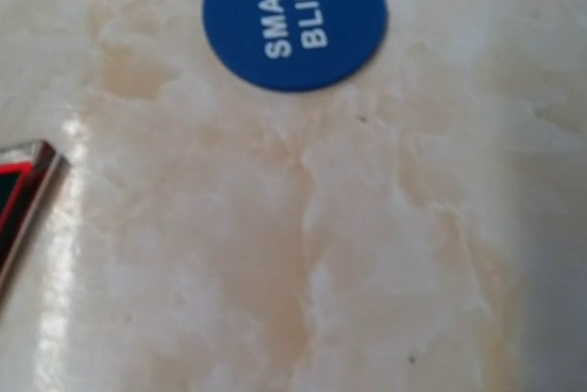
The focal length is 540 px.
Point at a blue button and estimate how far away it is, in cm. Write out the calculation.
Location: (292, 34)
Edges: (207, 34), (383, 34)
Apparent size = 383 − 207 = 176 px
True size ≈ 4.6 cm
Distance from the camera = focal length × true size / apparent size = 540 × 4.6 / 176 = 14.1 cm
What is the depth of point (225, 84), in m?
0.135
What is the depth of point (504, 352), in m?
0.117
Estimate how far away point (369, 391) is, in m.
0.118
